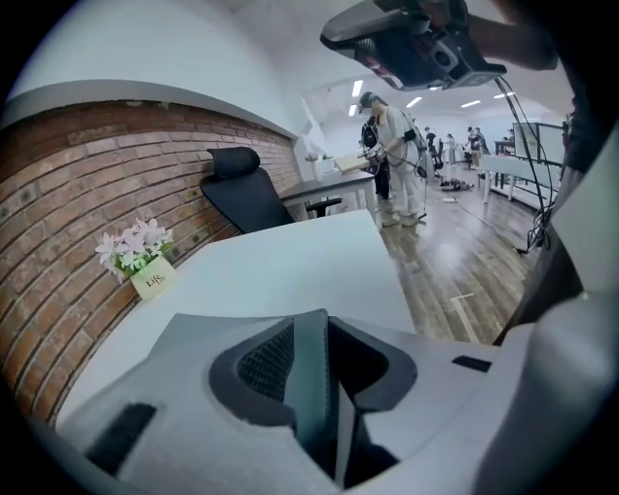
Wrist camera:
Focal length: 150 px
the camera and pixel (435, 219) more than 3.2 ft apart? yes
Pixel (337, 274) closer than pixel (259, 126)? yes
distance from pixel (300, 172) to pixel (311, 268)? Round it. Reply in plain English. About 7 ft.
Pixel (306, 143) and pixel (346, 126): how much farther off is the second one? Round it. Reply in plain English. Roughly 7 ft farther from the camera.
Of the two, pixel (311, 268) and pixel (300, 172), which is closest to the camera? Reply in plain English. The nearer one is pixel (311, 268).
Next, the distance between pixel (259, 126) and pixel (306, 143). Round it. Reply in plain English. Looks like 3 ft.
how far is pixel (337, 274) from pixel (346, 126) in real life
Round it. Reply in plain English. Around 19 ft.
